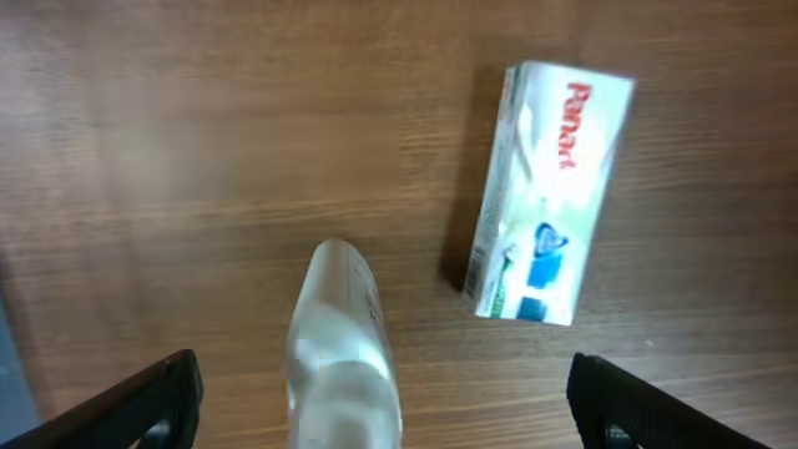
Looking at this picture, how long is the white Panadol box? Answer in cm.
11.8 centimeters
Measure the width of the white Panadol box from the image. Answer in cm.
5.5 centimeters
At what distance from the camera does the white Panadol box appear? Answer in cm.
18.4 centimeters
